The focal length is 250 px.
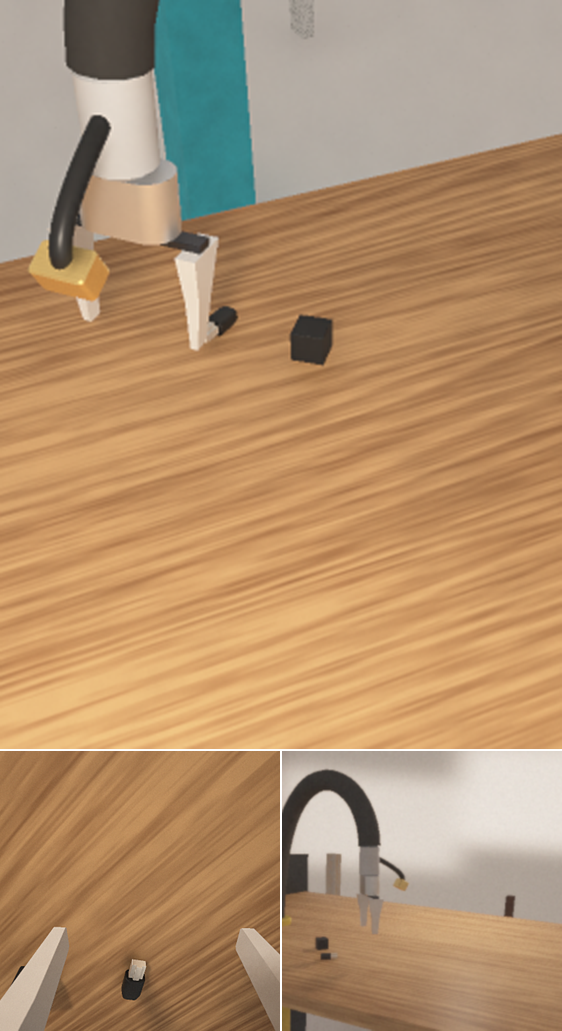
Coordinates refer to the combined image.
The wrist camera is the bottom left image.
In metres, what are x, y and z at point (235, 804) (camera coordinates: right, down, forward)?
(0.060, -0.055, 0.158)

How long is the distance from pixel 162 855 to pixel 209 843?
32mm

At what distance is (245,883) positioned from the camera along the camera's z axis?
0.18m

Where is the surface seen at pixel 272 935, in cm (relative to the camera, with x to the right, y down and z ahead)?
(11.0, 3.7, 20.9)

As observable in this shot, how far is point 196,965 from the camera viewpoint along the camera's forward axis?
220mm

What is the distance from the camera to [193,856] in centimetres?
17.2

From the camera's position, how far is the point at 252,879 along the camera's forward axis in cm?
18.3

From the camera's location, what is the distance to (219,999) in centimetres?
24.2

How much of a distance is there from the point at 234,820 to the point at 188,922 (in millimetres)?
83

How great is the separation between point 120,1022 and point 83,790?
22.3cm

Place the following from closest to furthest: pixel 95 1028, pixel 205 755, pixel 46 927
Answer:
pixel 205 755 < pixel 46 927 < pixel 95 1028

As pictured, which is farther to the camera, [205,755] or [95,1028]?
[95,1028]

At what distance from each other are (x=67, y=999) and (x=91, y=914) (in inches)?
4.00

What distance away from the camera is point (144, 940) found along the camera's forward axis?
0.20m

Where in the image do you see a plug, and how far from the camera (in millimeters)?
(133, 980), 207 millimeters

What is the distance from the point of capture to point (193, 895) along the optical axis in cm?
18.7

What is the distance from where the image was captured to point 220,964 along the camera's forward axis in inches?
8.70
